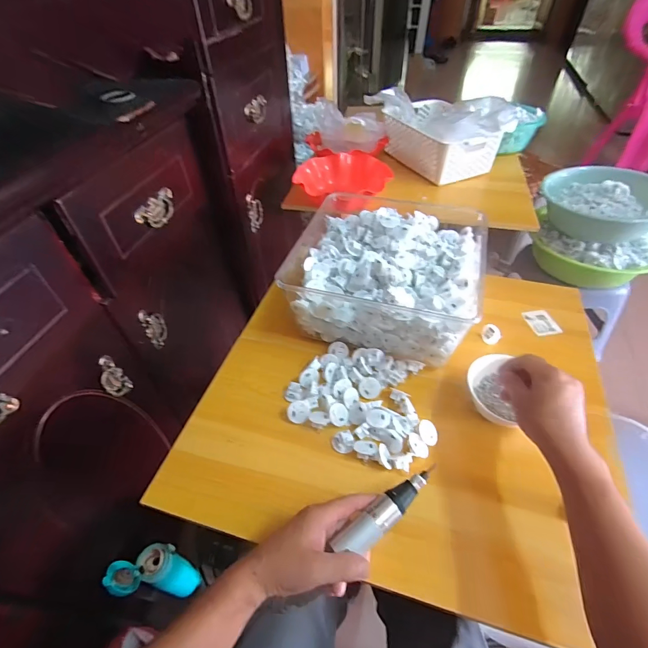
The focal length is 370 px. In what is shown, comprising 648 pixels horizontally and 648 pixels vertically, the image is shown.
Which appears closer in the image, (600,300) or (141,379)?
(141,379)

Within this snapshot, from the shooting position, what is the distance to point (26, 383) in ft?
1.459

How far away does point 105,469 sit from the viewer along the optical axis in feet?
2.024

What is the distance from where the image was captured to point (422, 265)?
0.616 meters

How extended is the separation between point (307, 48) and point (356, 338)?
141.4 centimetres

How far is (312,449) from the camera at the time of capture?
0.519 meters

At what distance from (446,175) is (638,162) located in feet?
3.967

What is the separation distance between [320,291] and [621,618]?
477 mm

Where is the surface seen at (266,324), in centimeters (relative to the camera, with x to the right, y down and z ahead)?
(-10.2, 0.1, 65.7)

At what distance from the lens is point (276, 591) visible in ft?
1.188

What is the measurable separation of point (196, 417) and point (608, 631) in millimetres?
505

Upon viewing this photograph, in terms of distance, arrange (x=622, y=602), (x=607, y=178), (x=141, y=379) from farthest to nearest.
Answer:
(x=607, y=178) → (x=141, y=379) → (x=622, y=602)

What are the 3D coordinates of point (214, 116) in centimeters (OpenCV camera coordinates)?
(-19.5, -36.8, 65.5)

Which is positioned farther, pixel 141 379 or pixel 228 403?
pixel 141 379

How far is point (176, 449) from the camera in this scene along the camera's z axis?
52.1 centimetres

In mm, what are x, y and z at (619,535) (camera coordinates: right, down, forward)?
(254, 183, 318)

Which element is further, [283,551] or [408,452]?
[408,452]

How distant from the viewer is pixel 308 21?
1410 mm

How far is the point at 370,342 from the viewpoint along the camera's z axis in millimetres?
608

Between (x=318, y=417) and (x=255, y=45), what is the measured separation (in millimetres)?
701

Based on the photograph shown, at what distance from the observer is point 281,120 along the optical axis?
88.3 centimetres

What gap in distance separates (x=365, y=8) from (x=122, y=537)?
2511mm

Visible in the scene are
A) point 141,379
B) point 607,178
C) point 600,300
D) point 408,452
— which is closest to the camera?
point 408,452
